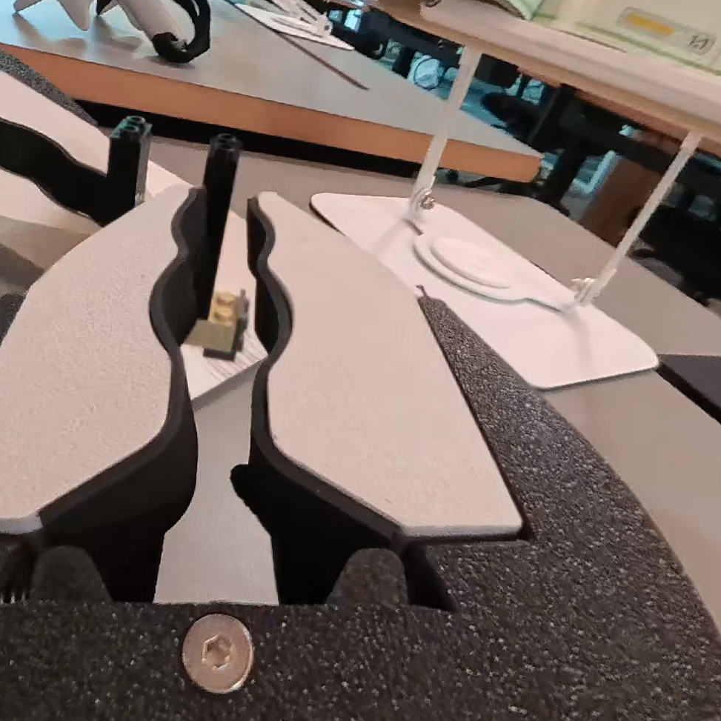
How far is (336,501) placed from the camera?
7.1 cm

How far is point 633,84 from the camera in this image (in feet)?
1.129

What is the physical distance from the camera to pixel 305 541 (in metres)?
0.078

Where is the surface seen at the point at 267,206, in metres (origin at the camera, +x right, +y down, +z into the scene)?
(-0.019, -0.031, 0.114)

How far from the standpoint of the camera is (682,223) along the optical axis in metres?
2.170

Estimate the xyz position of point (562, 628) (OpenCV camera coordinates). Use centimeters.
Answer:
(1.7, 2.3, 6.7)

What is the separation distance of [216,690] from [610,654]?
3.5cm

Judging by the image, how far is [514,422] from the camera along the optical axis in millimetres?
84

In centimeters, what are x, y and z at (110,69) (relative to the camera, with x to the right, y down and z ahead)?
(-19.6, -22.8, 40.2)

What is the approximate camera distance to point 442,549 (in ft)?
0.230

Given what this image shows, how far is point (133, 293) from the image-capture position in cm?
8.8

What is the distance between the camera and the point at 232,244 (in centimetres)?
33.9

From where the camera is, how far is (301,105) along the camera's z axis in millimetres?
510
